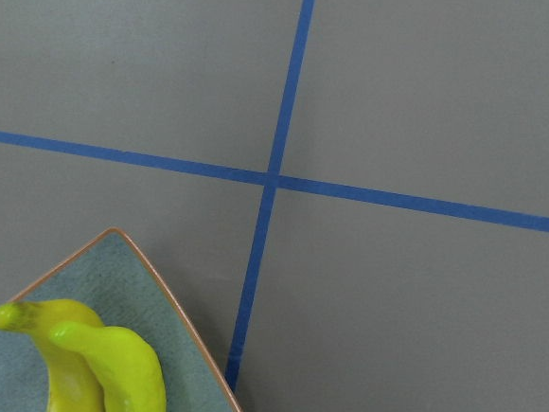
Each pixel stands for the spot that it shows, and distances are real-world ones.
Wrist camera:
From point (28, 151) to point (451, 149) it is 14.2 in.
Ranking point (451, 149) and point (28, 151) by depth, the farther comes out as point (28, 151).
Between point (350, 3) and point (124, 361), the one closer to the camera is point (124, 361).
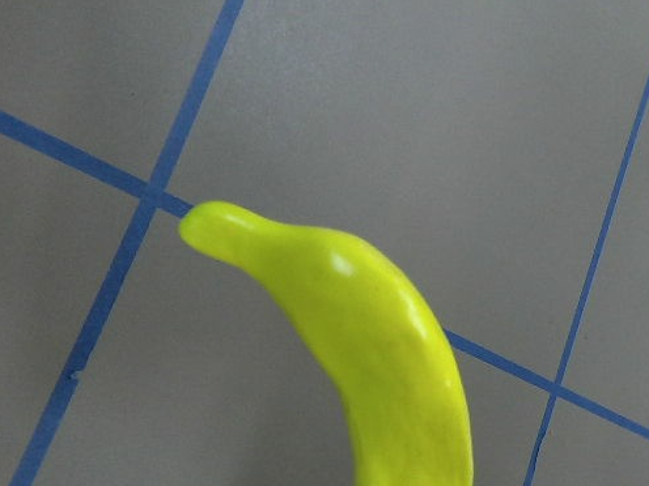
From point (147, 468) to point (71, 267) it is 4.8 in.
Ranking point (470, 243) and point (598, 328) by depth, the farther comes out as point (598, 328).
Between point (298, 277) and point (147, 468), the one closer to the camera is point (298, 277).
